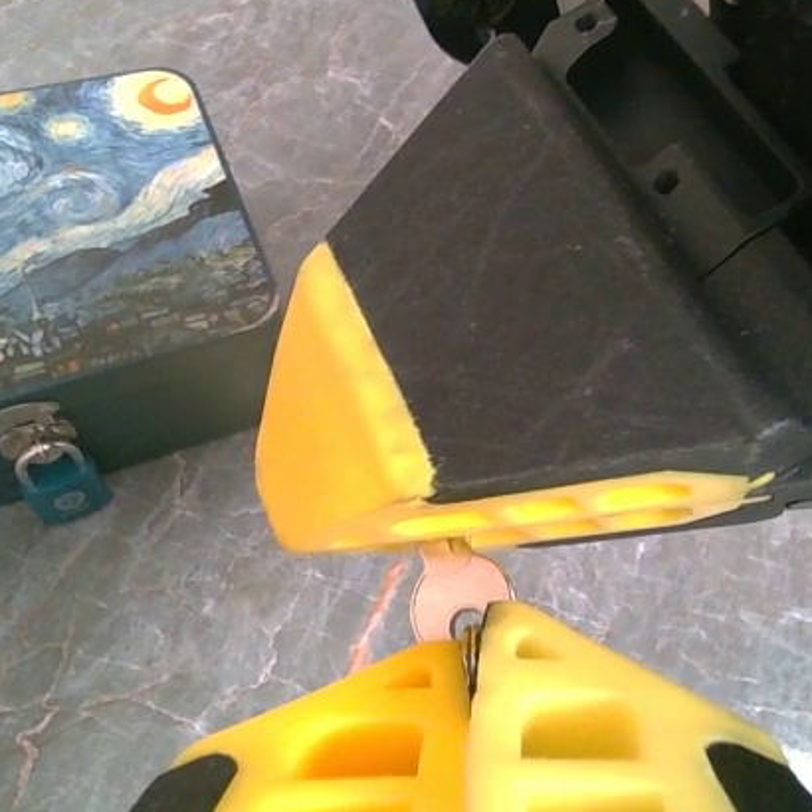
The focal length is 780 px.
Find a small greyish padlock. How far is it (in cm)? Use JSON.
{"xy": [64, 488], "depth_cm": 26.9}
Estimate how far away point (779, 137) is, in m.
0.08
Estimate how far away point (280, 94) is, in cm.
41.5
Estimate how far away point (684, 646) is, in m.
0.30
